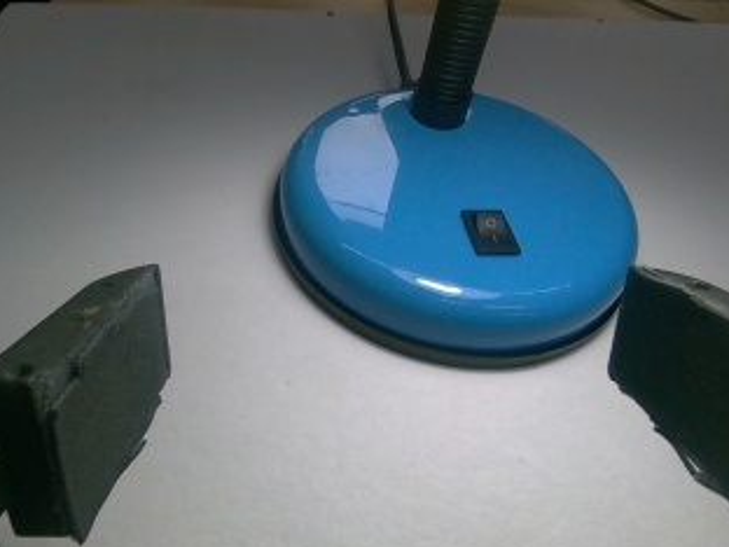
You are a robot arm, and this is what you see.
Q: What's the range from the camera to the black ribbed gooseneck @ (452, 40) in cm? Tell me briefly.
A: In this image, the depth of the black ribbed gooseneck @ (452, 40) is roughly 19 cm.
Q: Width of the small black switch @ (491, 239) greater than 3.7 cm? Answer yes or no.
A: no
